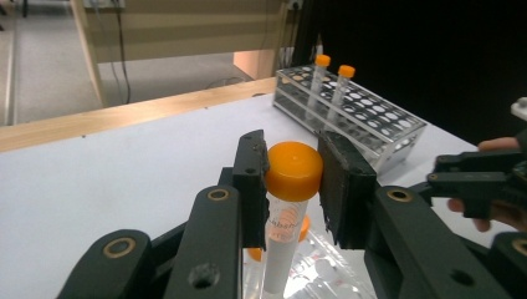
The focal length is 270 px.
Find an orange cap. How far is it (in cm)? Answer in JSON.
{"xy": [293, 176], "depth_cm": 9.5}
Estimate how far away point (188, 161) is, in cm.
38.3
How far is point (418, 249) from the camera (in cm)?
5.3
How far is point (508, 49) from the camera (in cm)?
87.2
